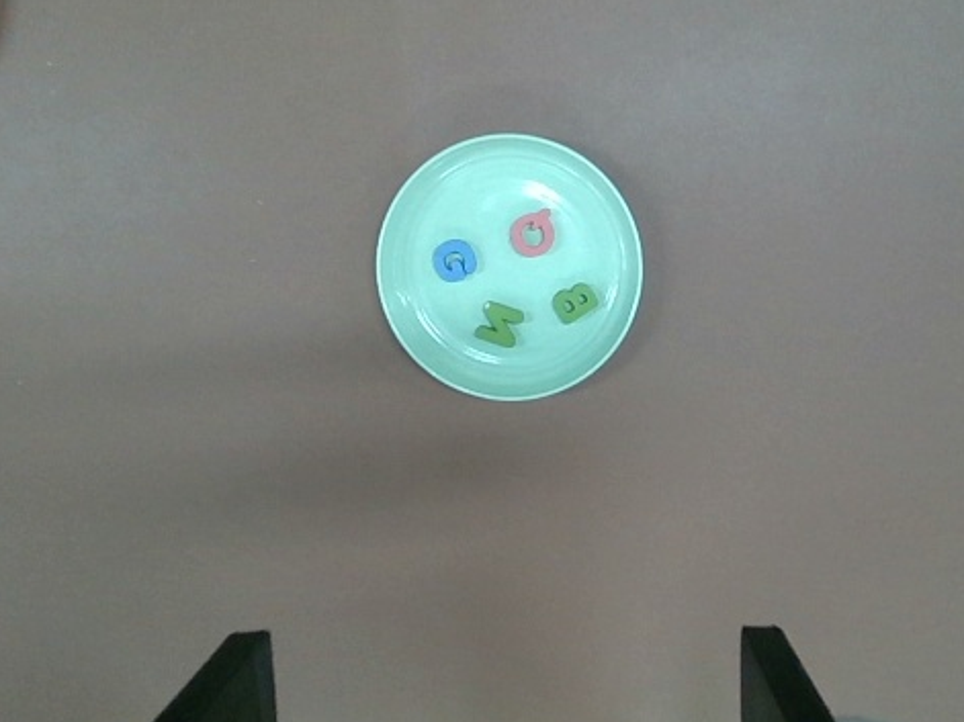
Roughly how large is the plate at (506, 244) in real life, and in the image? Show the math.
Real size ≈ 19.9 cm
Opposite edges: (509, 133), (509, 399)
Apparent size = 399 − 133 = 266 px
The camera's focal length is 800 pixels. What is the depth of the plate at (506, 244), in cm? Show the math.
Distance = focal length × real size / apparent size = 800 × 19.9 / 266 = 59.8 cm
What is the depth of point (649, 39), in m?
0.58
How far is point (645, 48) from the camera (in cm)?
57.8
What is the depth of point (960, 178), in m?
0.59
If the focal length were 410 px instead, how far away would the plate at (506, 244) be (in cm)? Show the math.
Distance = focal length × real size / apparent size = 410 × 19.9 / 266 = 30.7 cm
